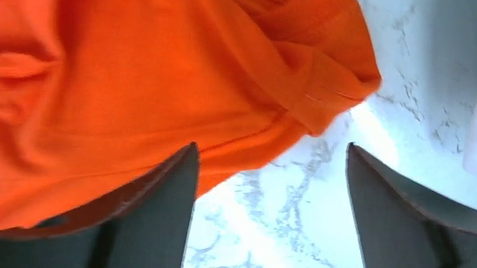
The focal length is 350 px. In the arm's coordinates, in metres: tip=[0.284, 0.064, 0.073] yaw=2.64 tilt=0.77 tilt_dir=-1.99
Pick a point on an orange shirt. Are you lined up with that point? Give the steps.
Orange shirt: pixel (139, 43)
Where the gripper would land, going straight down: (279, 133)
Error right in the picture ≈ -0.075 m
Error up in the picture ≈ 0.050 m
Picture right, in the arm's axes = (cos(yaw), sin(yaw)) = (cos(2.64), sin(2.64)) = (-0.877, 0.481)
Picture up, in the arm's axes = (-sin(yaw), cos(yaw)) = (-0.481, -0.877)
Move = error right * picture right + error up * picture up = -0.075 * (-0.877, 0.481) + 0.050 * (-0.481, -0.877) = (0.042, -0.080) m
Goal = tip + move = (0.284, 0.064) + (0.042, -0.080) = (0.326, -0.016) m
Distance to move = sqrt(0.042^2 + (-0.080)^2) = 0.090 m
Lined up (within 0.02 m)? 0.090 >= 0.02, so no
